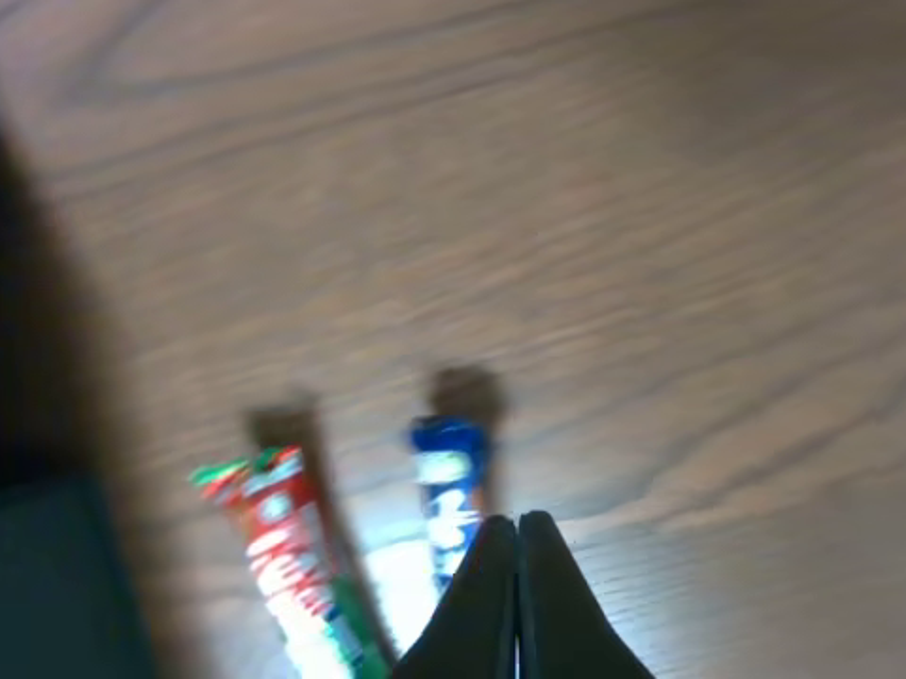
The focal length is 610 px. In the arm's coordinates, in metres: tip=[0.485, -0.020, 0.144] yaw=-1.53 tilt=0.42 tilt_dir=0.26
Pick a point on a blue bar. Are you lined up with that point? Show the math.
Blue bar: at (448, 500)
Spot straight below the gripper: (546, 415)
Error right in the picture ≈ -0.035 m
Error up in the picture ≈ -0.029 m
Picture right, in the arm's axes = (cos(yaw), sin(yaw)) = (cos(-1.53), sin(-1.53)) = (0.041, -0.999)
Picture up, in the arm's axes = (-sin(yaw), cos(yaw)) = (0.999, 0.041)
Move = error right × picture right + error up × picture up = -0.035 × (0.041, -0.999) + (-0.029) × (0.999, 0.041) = (-0.030, 0.034) m
Goal = tip + move = (0.485, -0.020) + (-0.030, 0.034) = (0.455, 0.014) m
Distance to move = √((-0.030)² + 0.034²) = 0.045 m
Lined up (within 0.02 m)? 0.045 ≥ 0.02, so no
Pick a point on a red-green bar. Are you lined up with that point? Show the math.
Red-green bar: at (297, 547)
Spot straight below the gripper: (546, 415)
Error right in the picture ≈ -0.095 m
Error up in the picture ≈ -0.049 m
Picture right, in the arm's axes = (cos(yaw), sin(yaw)) = (cos(-1.53), sin(-1.53)) = (0.041, -0.999)
Picture up, in the arm's axes = (-sin(yaw), cos(yaw)) = (0.999, 0.041)
Move = error right × picture right + error up × picture up = -0.095 × (0.041, -0.999) + (-0.049) × (0.999, 0.041) = (-0.053, 0.093) m
Goal = tip + move = (0.485, -0.020) + (-0.053, 0.093) = (0.432, 0.073) m
Distance to move = √((-0.053)² + 0.093²) = 0.107 m
Lined up (within 0.02 m)? 0.107 ≥ 0.02, so no
